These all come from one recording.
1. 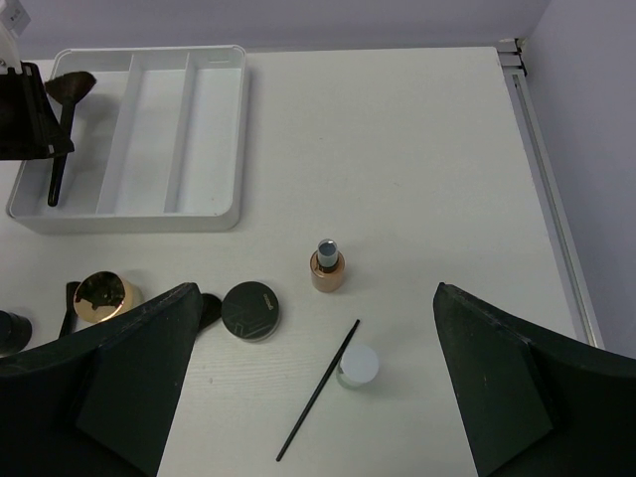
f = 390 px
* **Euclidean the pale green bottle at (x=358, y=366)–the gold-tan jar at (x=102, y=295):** 27.8 cm.
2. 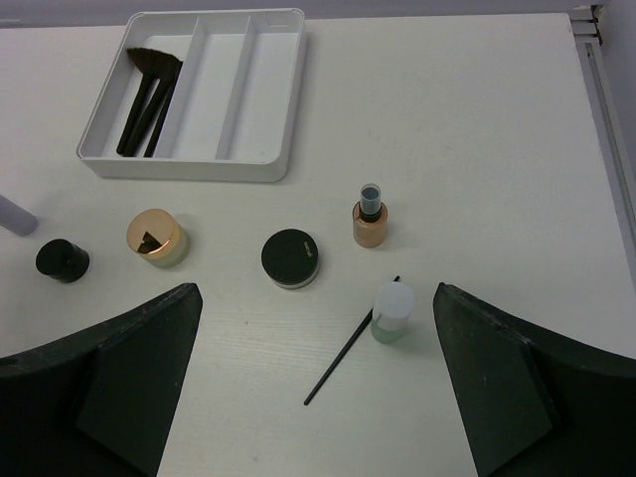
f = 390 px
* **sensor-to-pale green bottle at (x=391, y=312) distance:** 29.7 cm.
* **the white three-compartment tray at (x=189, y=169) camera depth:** 48.3 cm.
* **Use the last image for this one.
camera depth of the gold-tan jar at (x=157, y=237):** 42.8 cm.
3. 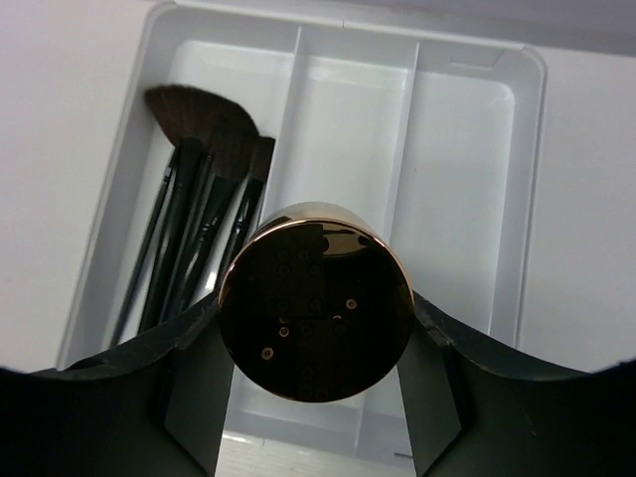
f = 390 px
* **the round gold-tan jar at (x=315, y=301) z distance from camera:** 11.9 cm.
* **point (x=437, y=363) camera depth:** 9.1 cm.
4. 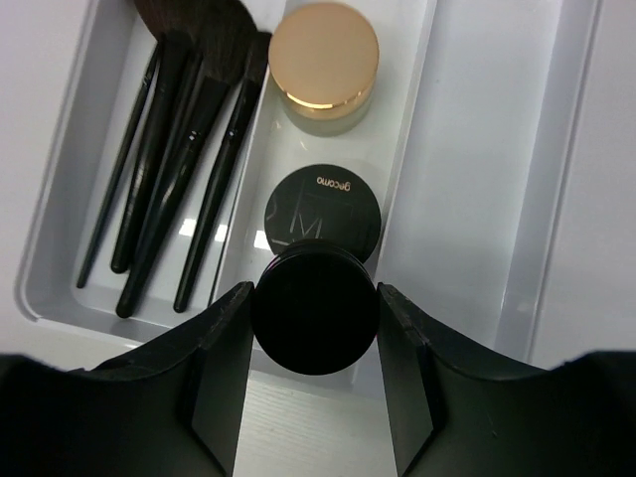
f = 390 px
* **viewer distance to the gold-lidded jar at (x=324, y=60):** 19.5 cm.
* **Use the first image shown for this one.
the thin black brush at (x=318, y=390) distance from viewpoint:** 40.6 cm.
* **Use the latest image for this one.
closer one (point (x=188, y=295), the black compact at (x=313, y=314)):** The black compact at (x=313, y=314).
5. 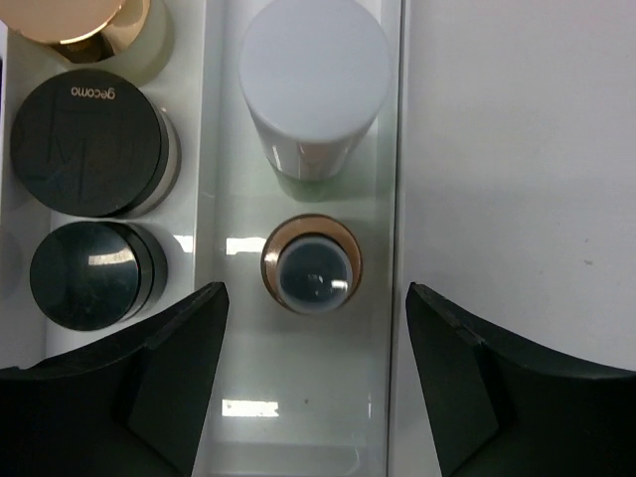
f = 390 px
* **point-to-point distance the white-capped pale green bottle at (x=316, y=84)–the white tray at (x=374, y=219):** 12.1 cm.
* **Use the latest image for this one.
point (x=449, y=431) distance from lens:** 10.1 cm.
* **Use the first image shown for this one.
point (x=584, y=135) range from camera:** 50.6 cm.
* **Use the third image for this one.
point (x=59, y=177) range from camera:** 28.4 cm.
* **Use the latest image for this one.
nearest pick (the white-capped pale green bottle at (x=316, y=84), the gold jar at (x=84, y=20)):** The white-capped pale green bottle.
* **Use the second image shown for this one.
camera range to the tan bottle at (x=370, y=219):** 39.0 cm.
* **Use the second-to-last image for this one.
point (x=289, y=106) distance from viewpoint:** 21.1 cm.
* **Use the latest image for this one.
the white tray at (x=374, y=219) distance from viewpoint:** 19.2 cm.
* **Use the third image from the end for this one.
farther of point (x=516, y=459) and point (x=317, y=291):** Point (x=317, y=291).
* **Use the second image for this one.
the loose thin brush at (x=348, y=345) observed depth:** 40.1 cm.
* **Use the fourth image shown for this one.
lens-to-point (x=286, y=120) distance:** 23.7 cm.
